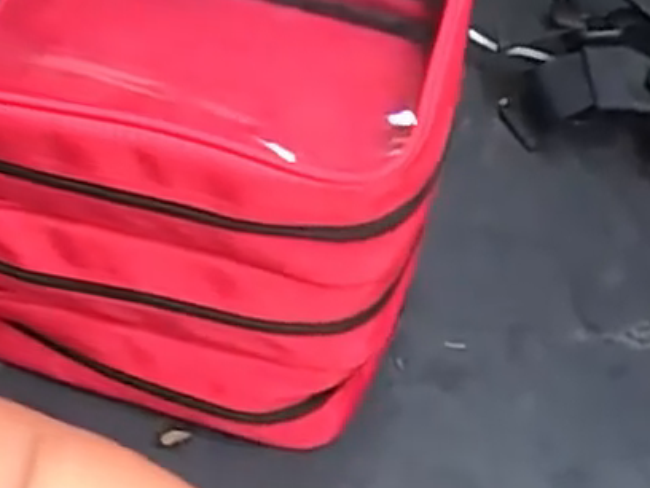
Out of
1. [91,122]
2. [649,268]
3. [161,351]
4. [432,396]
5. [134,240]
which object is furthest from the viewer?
[649,268]

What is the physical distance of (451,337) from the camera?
0.617 metres

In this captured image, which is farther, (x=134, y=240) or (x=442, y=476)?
(x=442, y=476)

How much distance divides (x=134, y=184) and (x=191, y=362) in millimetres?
131

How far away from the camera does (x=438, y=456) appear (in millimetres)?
556

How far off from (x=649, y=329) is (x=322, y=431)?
8.43 inches

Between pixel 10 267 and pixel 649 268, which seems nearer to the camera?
pixel 10 267

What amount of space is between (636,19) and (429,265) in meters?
0.200

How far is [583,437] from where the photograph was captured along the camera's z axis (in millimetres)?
580

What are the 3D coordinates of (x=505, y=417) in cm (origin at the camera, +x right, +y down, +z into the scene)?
(9.7, 9.3, 58.6)

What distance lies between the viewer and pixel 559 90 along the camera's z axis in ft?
2.342

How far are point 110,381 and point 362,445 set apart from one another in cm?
13.5

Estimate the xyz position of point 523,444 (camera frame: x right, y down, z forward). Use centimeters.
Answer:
(10.5, 10.6, 57.6)

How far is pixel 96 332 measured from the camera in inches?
20.47

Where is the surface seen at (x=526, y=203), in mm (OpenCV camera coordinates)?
(126, -25, 681)

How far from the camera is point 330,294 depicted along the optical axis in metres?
0.452

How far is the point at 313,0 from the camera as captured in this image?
528 millimetres

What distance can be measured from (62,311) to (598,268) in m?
0.323

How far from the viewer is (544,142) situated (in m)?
0.719

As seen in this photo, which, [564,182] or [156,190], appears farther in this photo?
[564,182]

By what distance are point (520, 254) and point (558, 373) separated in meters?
0.082

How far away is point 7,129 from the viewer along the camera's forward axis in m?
0.411

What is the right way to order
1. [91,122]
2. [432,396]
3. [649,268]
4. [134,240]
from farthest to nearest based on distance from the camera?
[649,268], [432,396], [134,240], [91,122]
